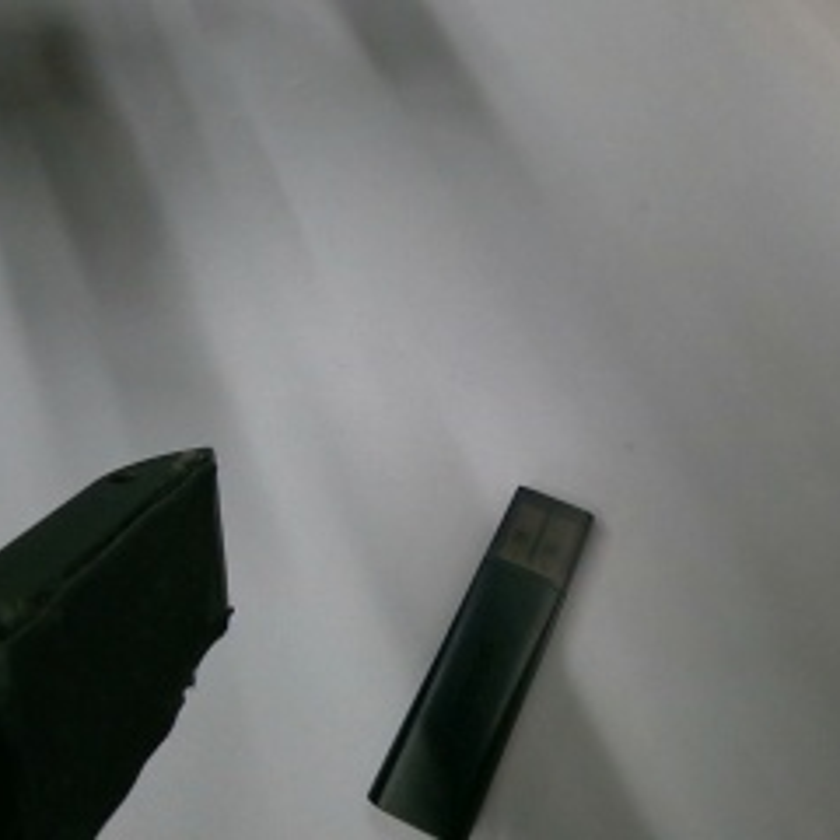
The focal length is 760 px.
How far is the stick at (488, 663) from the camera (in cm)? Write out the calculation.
Real size ≈ 1.7 cm
Endpoints: (442, 641), (530, 683)
Size in the image = √((530 - 442)² + (683 - 641)²) = 98 px
Distance from the camera = focal length × real size / size in the image = 760 × 1.7 / 98 = 13.2 cm
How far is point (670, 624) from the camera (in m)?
0.141
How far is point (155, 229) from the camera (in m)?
0.186
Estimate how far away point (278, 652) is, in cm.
14.5
